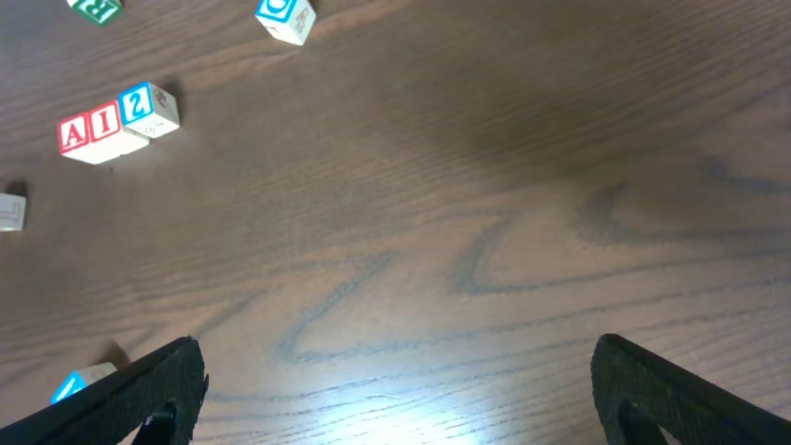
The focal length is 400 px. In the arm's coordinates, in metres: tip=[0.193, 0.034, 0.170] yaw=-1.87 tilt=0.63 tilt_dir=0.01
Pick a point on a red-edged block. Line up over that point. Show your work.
Red-edged block: pixel (94, 137)
Spot straight below the gripper: (451, 316)
Offset right in the image ≈ -0.276 m
Offset up in the image ≈ 0.135 m
Image right, in the arm's axes = (cos(yaw), sin(yaw)) = (cos(-1.87), sin(-1.87)) = (-0.295, -0.956)
Image up, in the arm's axes = (-sin(yaw), cos(yaw)) = (0.956, -0.295)
Move = offset right * image right + offset up * image up = -0.276 * (-0.295, -0.956) + 0.135 * (0.956, -0.295) = (0.210, 0.224) m
New position = tip + move = (0.193, 0.034) + (0.210, 0.224) = (0.403, 0.258) m
Length of the move = sqrt(0.210^2 + 0.224^2) = 0.307 m
Lined up before the move (within 0.02 m)? 0.307 >= 0.02, so no
